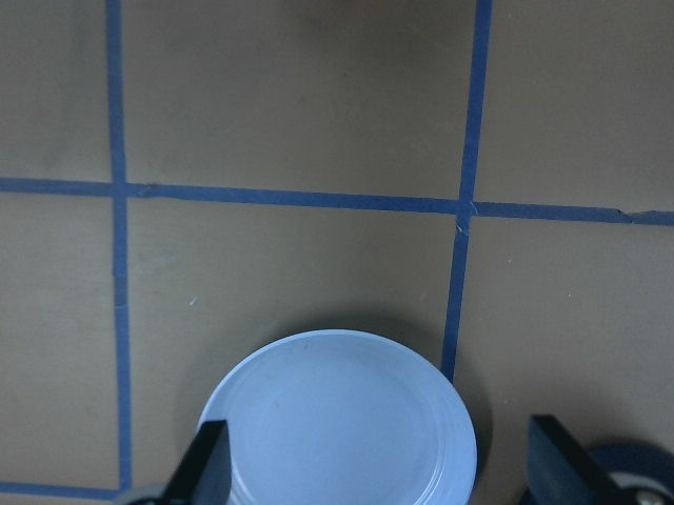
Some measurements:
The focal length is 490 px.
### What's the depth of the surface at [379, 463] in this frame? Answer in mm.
Approx. 368 mm.

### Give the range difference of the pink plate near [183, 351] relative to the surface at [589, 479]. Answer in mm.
I don't see any pink plate in this image.

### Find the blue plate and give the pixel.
[337, 422]

